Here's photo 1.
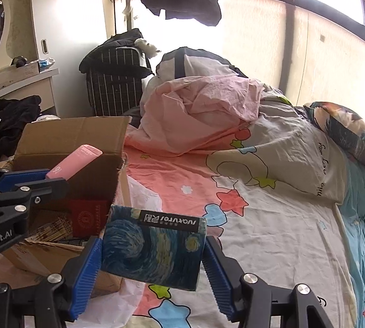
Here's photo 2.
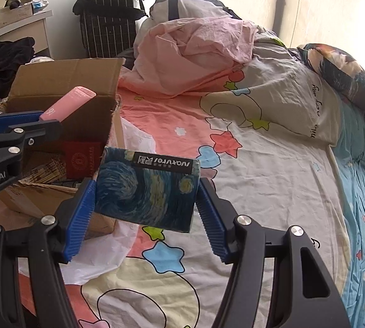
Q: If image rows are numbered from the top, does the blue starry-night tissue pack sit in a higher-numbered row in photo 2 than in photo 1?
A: no
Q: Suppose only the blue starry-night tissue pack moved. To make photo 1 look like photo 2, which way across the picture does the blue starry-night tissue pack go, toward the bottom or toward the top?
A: toward the top
